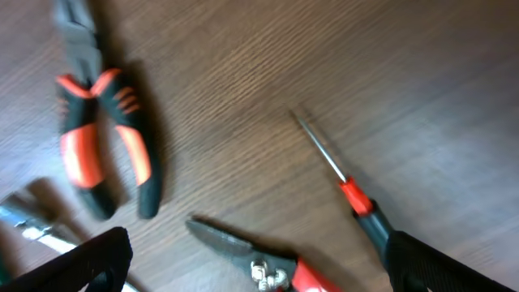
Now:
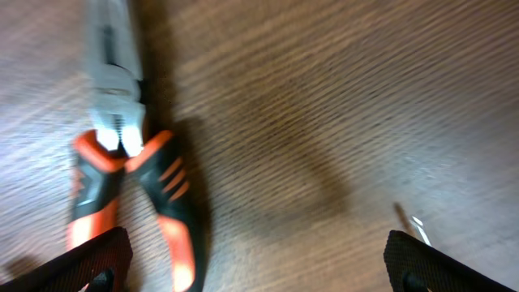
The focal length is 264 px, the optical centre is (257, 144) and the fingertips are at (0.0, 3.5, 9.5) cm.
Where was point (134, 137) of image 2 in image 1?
[96, 73]
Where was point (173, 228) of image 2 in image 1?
[128, 133]
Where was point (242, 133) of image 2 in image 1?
[172, 67]
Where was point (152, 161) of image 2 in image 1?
[110, 87]
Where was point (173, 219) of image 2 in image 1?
[127, 126]
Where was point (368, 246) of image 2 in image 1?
[277, 146]
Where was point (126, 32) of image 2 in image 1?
[80, 3]
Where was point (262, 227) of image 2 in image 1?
[198, 138]
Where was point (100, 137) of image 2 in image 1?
[74, 75]
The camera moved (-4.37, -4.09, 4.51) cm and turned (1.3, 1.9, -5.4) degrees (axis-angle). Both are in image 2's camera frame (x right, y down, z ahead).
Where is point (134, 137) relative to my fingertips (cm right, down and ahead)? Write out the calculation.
In image 1: (96, 73)
Lens distortion: small
With the camera's turn undone = (96, 73) rotated by (-1.3, -1.9, 5.4) degrees = (92, 63)
Disparity in y = 63 - 137 = -74 px
Pixels from centre = 63 - 144 = -81 px
Depth = (focal length * move down - pixels from centre * move ahead) / disparity = (264 * (-4.09) - (-81) * 4.51) / (-74) = (-1079.76 - (-365.31)) / (-74) = -714.45 / (-74) = 9.7 cm
Right of the camera = (x - centre x) * depth / focal length = (134 - 257) * 9.7 / 264 = -4.5 cm
Down from the camera = (y - centre y) * depth / focal length = (137 - 144) * 9.7 / 264 = -0.3 cm
From the fingertips = (right, down, depth) - fingertips = (-4.5, -0.3, 9.7) - (0.0, 3.5, 9.5) = (-4.5, -3.8, 0.2) cm
Between the fingers? no
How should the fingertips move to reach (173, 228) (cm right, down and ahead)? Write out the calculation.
In image 1: (128, 133)
Lens distortion: small
With the camera's turn undone = (128, 133) rotated by (-1.3, -1.9, 5.4) degrees = (119, 126)
Disparity in y = 126 - 228 = -102 px
Pixels from centre = 126 - 144 = -18 px
Depth = (focal length * move down - pixels from centre * move ahead) / disparity = (264 * (-4.09) - (-18) * 4.51) / (-102) = (-1079.76 - (-81.18)) / (-102) = -998.58 / (-102) = 9.8 cm
Right of the camera = (x - centre x) * depth / focal length = (173 - 257) * 9.8 / 264 = -3.1 cm
Down from the camera = (y - centre y) * depth / focal length = (228 - 144) * 9.8 / 264 = 3.1 cm
From the fingertips = (right, down, depth) - fingertips = (-3.1, 3.1, 9.8) - (0.0, 3.5, 9.5) = (-3.1, -0.4, 0.3) cm
Between the fingers? maybe
